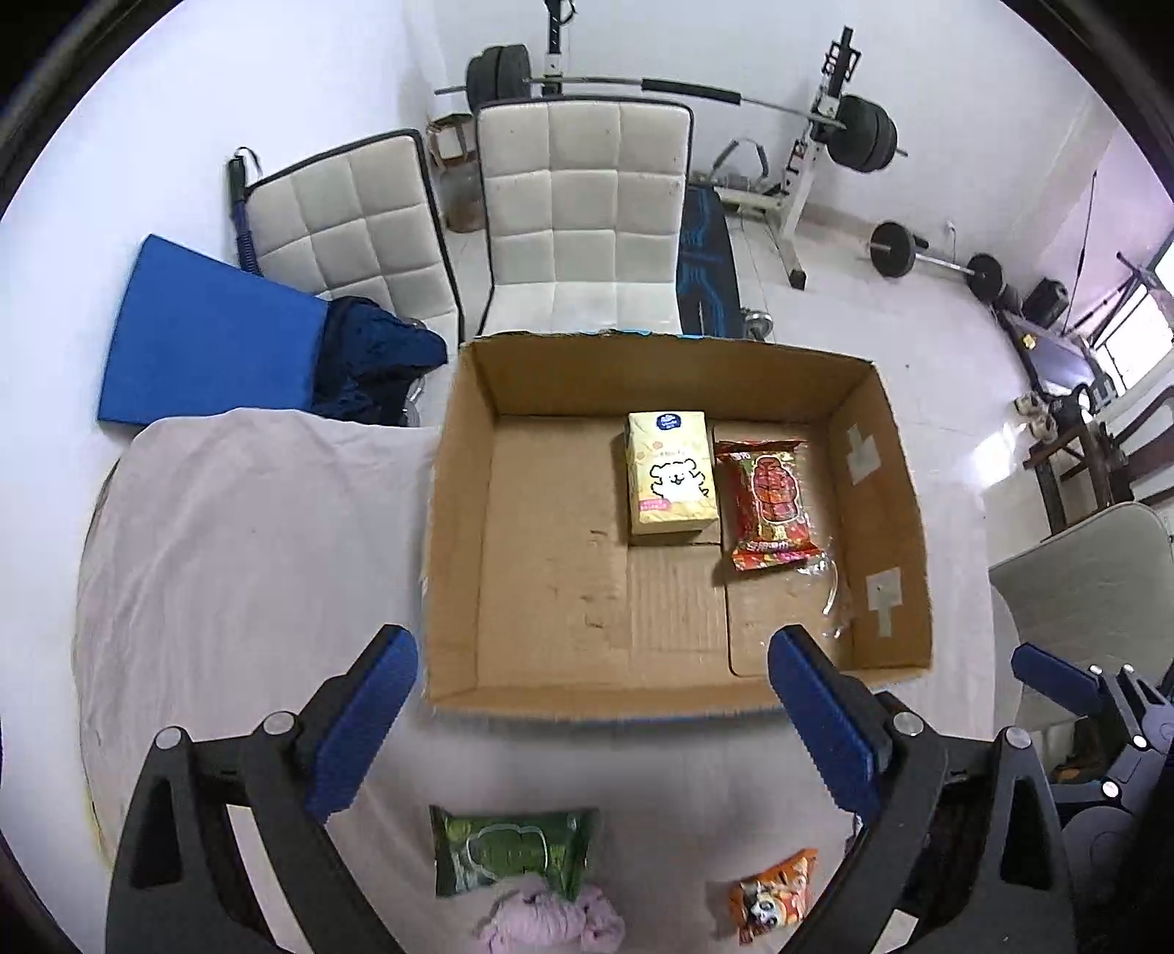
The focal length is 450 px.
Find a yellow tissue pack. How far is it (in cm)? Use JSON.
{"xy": [670, 475], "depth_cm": 33.5}
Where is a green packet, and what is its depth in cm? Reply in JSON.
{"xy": [511, 852], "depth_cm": 26.0}
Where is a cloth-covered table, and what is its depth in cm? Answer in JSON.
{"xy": [243, 551], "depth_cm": 34.3}
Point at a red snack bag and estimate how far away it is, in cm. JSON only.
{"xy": [771, 503], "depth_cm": 34.2}
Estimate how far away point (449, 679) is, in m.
0.254
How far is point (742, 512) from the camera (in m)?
0.352
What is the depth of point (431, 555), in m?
0.252
